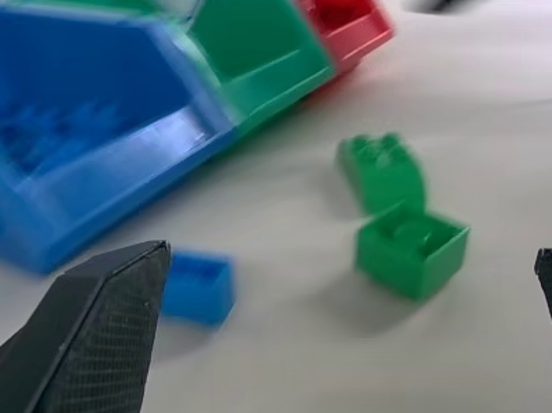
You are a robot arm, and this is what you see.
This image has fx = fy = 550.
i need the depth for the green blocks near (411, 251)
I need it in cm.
Roughly 20.4 cm from the viewpoint.
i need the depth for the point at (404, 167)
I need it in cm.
Roughly 26.0 cm from the viewpoint.
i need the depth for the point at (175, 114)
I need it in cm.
Roughly 26.7 cm from the viewpoint.
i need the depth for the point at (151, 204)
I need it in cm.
Roughly 28.0 cm from the viewpoint.
